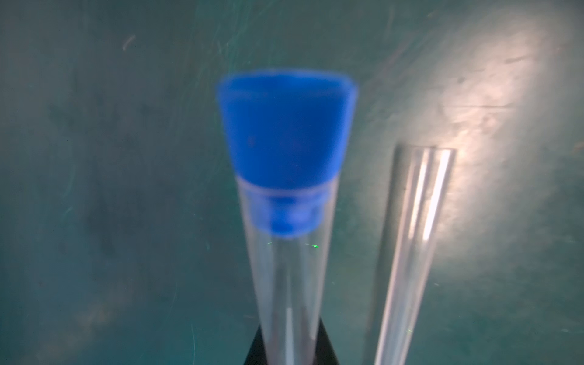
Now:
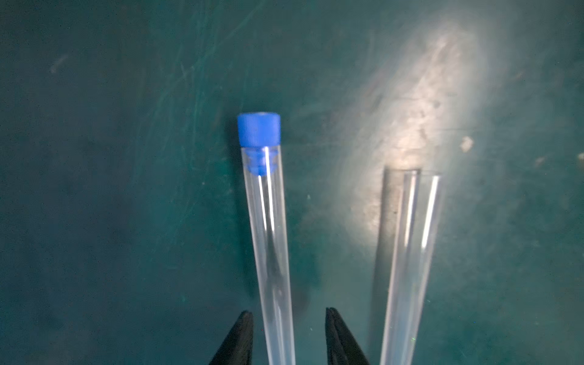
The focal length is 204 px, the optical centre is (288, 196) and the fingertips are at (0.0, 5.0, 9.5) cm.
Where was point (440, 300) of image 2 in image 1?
[449, 286]
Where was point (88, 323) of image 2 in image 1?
[136, 256]
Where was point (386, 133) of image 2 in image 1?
[402, 108]
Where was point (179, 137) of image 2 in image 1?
[213, 105]
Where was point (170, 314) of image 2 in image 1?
[197, 258]
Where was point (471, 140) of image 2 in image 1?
[497, 119]
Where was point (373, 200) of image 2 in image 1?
[384, 175]
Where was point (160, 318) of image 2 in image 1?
[189, 261]
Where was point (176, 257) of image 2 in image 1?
[204, 209]
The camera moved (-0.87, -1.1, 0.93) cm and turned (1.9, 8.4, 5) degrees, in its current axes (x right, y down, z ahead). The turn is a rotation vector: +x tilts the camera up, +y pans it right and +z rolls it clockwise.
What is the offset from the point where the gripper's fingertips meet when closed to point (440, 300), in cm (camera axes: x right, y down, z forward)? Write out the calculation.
In image 1: (449, 286)
Lens distortion: small
With the camera's turn undone = (449, 286) rotated by (-1.9, -8.4, -5) degrees = (414, 273)
Parallax in y = 273 - 300 = -27 px
Pixels from centre = 273 - 196 = 77 px
Depth = (focal length × move down - pixels from centre × move ahead) / parallax = (204 × (-1.1) - 77 × 0.93) / (-27) = (-224.4 - 71.61) / (-27) = -296.01 / (-27) = 11.0 cm
Right of the camera ≈ 8.2 cm
Down from the camera ≈ 5.3 cm
Offset = (right, down, depth) - fingertips = (8.2, 5.3, 11.0) - (0.0, 5.0, 9.5) = (8.2, 0.3, 1.5) cm
Would closing now pinch that exact spot? no
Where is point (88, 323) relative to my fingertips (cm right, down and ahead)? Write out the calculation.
In image 1: (136, 256)
Lens distortion: small, but non-square pixels can throw off triangulation
Depth ≈ 9.9 cm
Right of the camera ≈ -9.8 cm
Down from the camera ≈ 5.8 cm
Offset = (right, down, depth) - fingertips = (-9.8, 5.8, 9.9) - (0.0, 5.0, 9.5) = (-9.8, 0.8, 0.4) cm
Would closing now pinch that exact spot? no
